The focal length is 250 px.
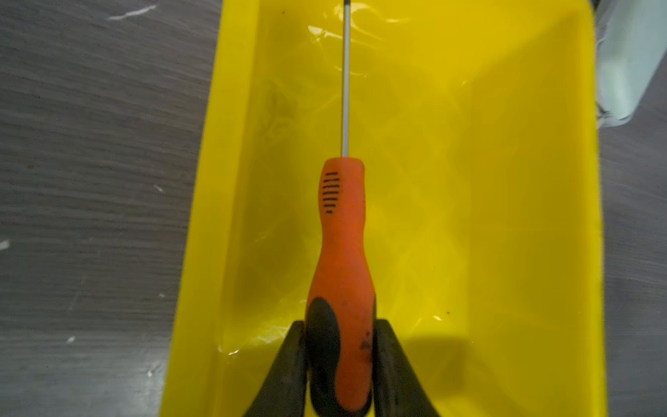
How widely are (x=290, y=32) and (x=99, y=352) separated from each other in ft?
0.60

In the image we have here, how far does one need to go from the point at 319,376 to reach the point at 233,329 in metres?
0.08

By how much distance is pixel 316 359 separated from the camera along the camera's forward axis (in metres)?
0.08

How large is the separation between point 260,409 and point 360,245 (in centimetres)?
4.8

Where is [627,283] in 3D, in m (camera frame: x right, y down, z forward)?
(0.318, 0.076, 0.271)

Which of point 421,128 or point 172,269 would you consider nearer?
point 172,269

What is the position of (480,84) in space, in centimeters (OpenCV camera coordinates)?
(10.7, -8.4, 17.7)

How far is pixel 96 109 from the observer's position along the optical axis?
0.386 ft

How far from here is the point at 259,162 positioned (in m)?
0.14

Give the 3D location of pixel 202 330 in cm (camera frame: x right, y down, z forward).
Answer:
(-4.3, 3.7, 8.3)

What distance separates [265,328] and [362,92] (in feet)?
0.48

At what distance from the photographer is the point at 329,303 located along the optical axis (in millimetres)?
77

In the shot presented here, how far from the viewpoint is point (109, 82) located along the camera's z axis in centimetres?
12.0

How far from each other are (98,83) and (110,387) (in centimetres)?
13.5

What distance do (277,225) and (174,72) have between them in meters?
0.09

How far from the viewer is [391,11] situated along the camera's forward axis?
0.14 m

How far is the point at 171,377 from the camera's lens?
0.08 metres

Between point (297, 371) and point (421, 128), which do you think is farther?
point (421, 128)

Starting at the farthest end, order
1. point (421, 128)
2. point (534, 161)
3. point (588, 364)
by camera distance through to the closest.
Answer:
1. point (421, 128)
2. point (534, 161)
3. point (588, 364)

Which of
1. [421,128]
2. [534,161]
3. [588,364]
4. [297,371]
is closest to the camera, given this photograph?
[297,371]

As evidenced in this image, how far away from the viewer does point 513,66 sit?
15.6 centimetres

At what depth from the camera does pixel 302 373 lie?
77 millimetres

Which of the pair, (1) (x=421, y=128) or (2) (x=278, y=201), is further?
(1) (x=421, y=128)
